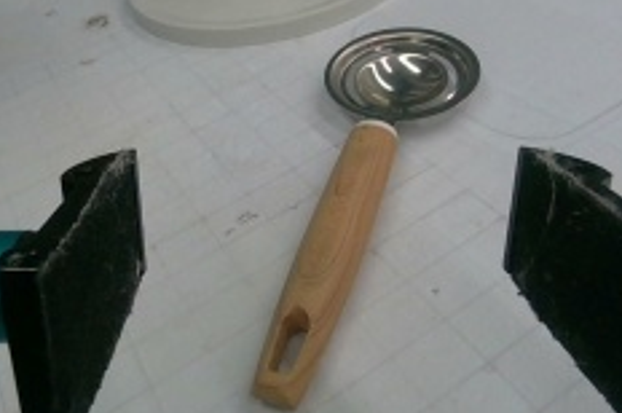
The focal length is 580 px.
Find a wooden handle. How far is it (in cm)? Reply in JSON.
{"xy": [331, 253], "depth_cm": 20.1}
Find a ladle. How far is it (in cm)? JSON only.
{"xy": [400, 73], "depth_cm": 27.8}
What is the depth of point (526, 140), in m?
0.24
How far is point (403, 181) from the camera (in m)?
0.24
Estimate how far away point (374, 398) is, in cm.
17.8
